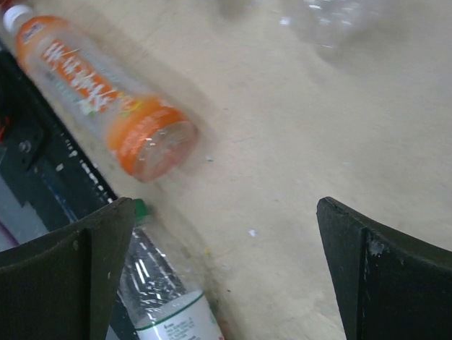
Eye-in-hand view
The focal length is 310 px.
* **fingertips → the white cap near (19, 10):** 0.293 m
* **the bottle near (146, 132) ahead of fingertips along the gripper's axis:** 0.077 m
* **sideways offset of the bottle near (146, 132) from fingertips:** 0.055 m left
